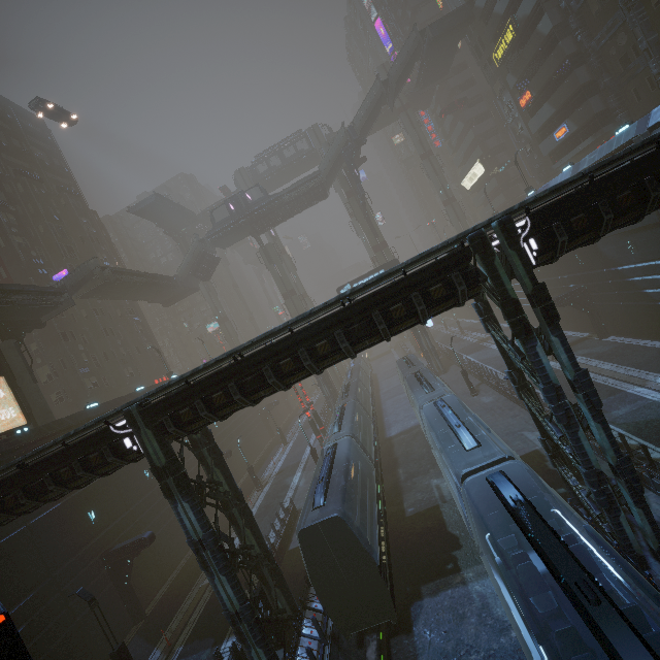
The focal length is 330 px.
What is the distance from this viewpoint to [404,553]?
17469 mm

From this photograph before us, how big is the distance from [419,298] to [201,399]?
7945 mm

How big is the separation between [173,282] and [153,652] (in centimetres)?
3973

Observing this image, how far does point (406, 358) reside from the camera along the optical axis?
32.3m

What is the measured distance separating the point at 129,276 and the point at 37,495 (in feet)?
99.9

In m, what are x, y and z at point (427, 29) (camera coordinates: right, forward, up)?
(12.04, 40.78, 37.15)

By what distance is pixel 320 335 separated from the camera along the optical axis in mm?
10859

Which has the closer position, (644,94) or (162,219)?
(644,94)

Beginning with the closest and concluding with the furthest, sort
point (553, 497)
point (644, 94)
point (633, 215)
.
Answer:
point (633, 215), point (553, 497), point (644, 94)

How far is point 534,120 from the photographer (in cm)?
3841

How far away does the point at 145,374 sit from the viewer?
47.9m

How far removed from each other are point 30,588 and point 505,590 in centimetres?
2289

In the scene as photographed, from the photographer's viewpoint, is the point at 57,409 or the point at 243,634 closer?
the point at 243,634

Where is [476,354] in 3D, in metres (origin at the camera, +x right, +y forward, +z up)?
(18.51, 41.56, -3.05)

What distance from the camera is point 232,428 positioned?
137 feet

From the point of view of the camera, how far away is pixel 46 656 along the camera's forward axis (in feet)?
54.0

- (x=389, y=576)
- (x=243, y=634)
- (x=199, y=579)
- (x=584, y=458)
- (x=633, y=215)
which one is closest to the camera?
(x=633, y=215)

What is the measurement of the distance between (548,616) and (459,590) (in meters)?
8.02

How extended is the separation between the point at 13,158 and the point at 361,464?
59.5 metres

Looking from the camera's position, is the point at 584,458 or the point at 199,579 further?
the point at 199,579

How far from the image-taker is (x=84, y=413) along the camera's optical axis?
25203 mm

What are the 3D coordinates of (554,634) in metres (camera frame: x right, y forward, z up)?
(4.31, 6.34, -5.85)

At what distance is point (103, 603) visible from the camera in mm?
19797
